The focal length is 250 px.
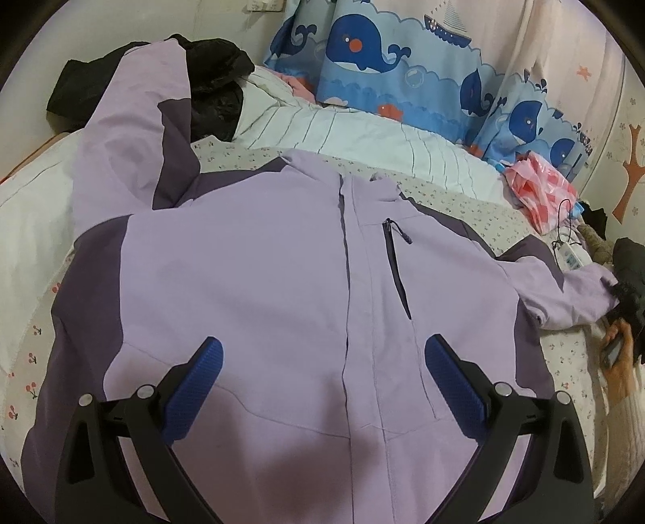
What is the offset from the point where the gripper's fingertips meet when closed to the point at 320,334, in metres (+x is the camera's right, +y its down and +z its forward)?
(-0.002, 0.016, 0.064)

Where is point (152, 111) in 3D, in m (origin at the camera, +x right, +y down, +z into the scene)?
(-0.241, -0.225, 0.235)

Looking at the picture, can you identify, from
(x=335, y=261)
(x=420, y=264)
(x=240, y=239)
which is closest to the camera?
(x=240, y=239)

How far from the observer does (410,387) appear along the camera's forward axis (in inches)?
7.08

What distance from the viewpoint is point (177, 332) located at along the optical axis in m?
0.14

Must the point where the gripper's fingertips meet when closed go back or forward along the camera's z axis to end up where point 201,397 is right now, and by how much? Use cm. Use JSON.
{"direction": "back", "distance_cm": 4.7}

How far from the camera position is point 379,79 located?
68.2cm

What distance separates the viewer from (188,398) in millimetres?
74

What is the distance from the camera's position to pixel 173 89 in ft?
0.89

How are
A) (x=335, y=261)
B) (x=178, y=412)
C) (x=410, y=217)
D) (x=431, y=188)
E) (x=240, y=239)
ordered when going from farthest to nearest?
(x=431, y=188)
(x=410, y=217)
(x=335, y=261)
(x=240, y=239)
(x=178, y=412)

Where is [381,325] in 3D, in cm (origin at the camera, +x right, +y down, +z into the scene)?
(5.4, 5.0, 22.1)

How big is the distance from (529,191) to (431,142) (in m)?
0.38

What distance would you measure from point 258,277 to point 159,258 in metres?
0.08

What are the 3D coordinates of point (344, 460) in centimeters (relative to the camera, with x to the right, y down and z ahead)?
(1.4, 12.6, 13.0)

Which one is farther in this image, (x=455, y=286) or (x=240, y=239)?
(x=455, y=286)

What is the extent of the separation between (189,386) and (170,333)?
7.9cm

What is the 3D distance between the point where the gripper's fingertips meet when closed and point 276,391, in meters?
0.06

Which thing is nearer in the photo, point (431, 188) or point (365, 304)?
point (365, 304)

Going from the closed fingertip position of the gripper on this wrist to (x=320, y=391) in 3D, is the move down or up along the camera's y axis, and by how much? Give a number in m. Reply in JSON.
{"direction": "down", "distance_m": 0.052}

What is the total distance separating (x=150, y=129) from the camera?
0.753 feet

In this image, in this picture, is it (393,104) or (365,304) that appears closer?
(365,304)

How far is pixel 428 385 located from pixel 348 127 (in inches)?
26.38

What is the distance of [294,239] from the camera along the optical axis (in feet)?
0.80

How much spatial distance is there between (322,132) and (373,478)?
0.67m

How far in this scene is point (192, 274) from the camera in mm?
167

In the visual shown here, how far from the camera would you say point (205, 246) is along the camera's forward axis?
18.6 centimetres

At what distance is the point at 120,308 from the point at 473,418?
0.693 ft
